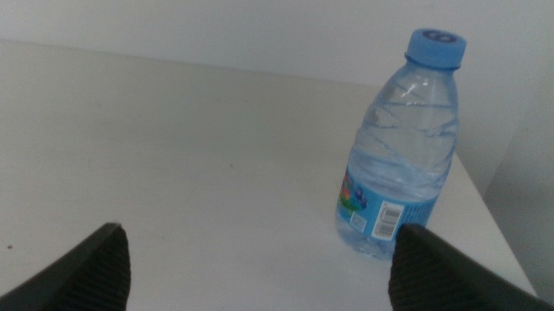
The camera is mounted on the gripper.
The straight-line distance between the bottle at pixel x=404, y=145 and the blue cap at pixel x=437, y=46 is 2.5 inches.
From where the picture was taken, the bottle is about 11.2 inches away.
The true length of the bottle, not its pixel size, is 6.4 inches.
